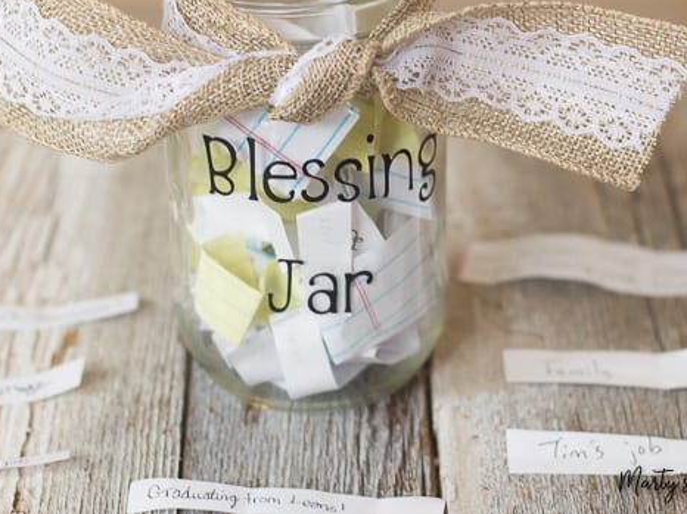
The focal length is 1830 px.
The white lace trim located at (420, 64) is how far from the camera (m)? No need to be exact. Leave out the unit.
0.63

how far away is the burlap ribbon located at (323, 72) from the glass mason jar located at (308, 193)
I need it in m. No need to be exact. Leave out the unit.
0.05

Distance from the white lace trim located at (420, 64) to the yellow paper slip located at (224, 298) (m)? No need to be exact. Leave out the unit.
0.12

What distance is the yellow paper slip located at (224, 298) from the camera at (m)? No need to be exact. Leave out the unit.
0.67

